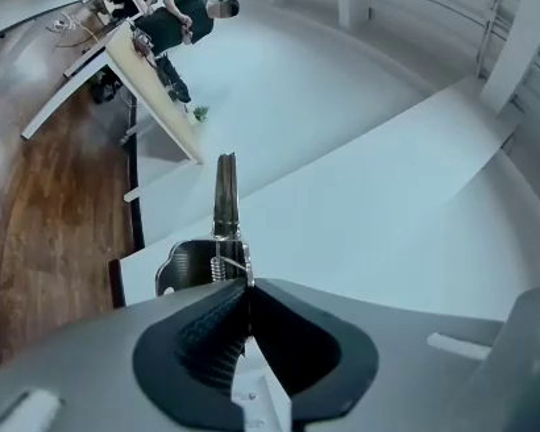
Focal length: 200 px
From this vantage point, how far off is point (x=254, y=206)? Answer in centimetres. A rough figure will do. 101 centimetres
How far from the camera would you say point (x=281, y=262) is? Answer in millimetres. 904 millimetres
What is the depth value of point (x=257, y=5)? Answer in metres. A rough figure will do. 2.61 metres
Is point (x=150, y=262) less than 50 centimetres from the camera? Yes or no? no
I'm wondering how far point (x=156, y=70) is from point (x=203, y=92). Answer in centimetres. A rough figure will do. 76 centimetres
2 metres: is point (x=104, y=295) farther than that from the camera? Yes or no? no
